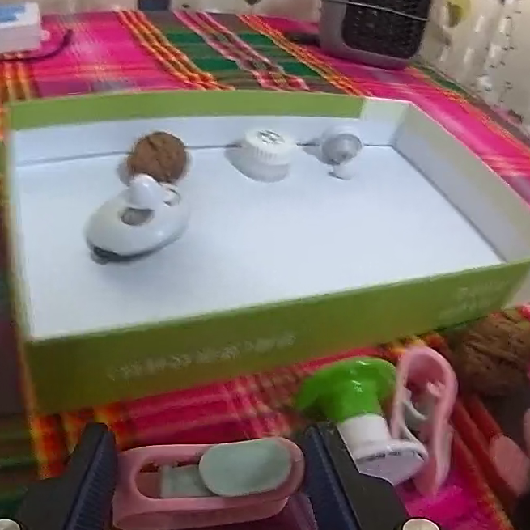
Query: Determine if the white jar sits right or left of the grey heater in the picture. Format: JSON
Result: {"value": "left"}
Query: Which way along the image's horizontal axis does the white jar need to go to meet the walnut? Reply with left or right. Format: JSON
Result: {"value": "left"}
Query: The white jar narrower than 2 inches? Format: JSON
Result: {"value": true}
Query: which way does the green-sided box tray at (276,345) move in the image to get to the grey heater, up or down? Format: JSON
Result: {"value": "up"}
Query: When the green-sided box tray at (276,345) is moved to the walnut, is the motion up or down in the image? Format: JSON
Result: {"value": "up"}
